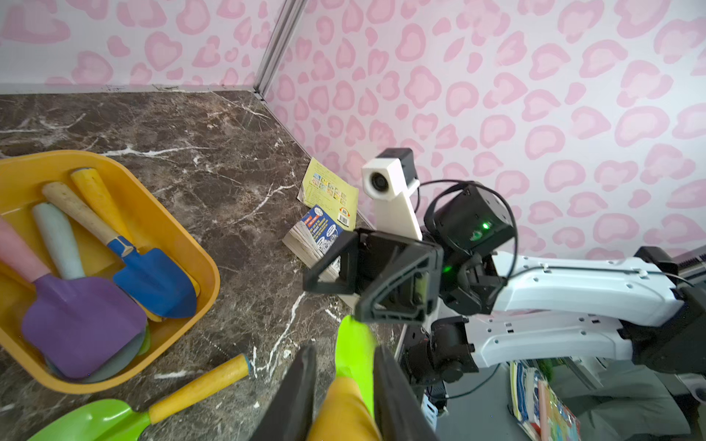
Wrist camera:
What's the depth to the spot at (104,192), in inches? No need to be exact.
12 inches
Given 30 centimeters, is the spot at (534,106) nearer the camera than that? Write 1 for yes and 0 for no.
0
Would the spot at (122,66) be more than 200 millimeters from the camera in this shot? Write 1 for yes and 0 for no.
1
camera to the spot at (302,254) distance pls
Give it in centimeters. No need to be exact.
49 centimeters
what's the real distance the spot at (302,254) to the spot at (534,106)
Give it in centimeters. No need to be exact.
57 centimeters
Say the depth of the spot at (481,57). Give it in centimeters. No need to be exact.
53 centimeters
